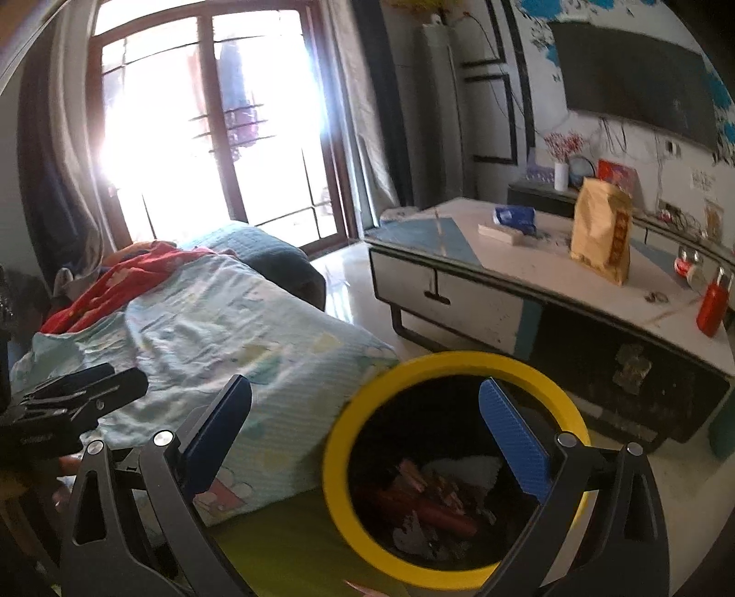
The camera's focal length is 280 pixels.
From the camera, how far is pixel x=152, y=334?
0.374 metres.
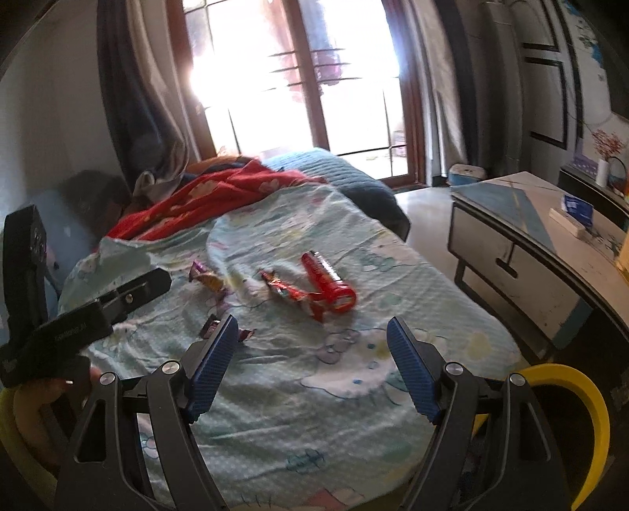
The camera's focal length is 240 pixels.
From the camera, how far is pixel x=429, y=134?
1.588 metres.
